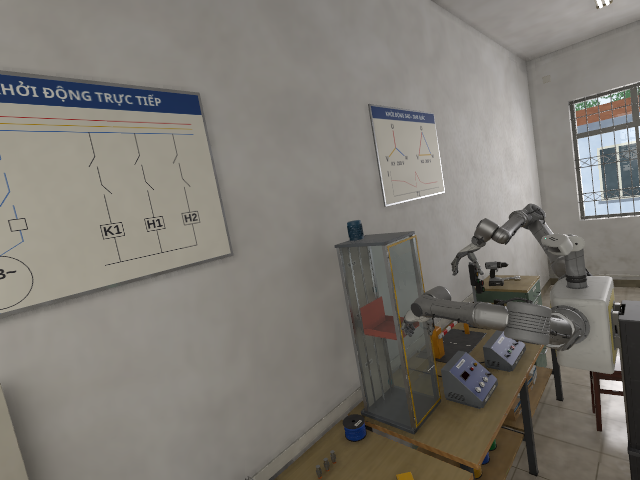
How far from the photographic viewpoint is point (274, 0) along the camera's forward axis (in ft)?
5.522

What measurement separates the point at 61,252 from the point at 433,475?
1.572 metres

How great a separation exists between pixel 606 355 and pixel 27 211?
6.081ft

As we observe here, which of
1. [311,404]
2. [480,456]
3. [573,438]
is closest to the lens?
[480,456]

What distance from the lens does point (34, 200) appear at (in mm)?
981

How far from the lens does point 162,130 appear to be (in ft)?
4.100

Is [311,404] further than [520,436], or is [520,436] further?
[520,436]

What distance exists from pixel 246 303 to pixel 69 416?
674 mm

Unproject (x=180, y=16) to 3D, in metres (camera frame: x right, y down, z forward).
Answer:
(-0.543, -0.869, 1.335)

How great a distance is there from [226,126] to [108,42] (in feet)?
1.548

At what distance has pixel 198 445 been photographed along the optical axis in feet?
4.243

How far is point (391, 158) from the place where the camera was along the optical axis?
7.668 feet

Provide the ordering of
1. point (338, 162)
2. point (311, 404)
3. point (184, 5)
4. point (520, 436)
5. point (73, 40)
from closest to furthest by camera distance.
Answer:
point (73, 40) < point (184, 5) < point (311, 404) < point (338, 162) < point (520, 436)

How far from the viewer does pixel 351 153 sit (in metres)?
2.049

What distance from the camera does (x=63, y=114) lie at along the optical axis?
3.415ft

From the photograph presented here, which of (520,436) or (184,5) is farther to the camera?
(520,436)

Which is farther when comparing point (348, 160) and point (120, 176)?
point (348, 160)

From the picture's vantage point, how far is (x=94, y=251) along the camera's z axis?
1079 mm

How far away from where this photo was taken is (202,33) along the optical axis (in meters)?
1.398

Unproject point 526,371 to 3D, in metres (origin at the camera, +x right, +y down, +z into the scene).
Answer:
(1.187, 0.756, 1.973)

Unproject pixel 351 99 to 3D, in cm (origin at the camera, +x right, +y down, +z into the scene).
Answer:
(19.1, -85.0, 207.7)

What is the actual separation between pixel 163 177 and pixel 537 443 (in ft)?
9.634

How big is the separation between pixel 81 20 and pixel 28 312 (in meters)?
0.918
